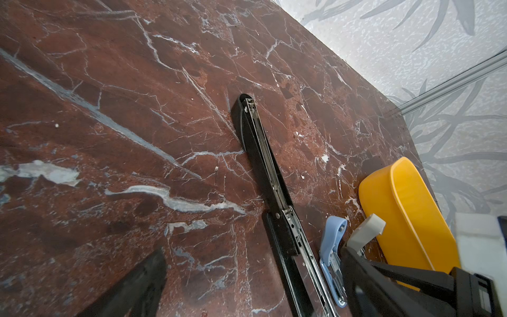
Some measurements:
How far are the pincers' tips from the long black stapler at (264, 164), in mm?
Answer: 122 mm
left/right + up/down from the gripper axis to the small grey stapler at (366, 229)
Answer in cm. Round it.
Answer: 14 cm right, then 9 cm down
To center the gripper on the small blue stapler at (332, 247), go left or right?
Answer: right
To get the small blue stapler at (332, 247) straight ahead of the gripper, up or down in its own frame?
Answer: down
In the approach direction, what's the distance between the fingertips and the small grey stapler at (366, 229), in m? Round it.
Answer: 0.10 m
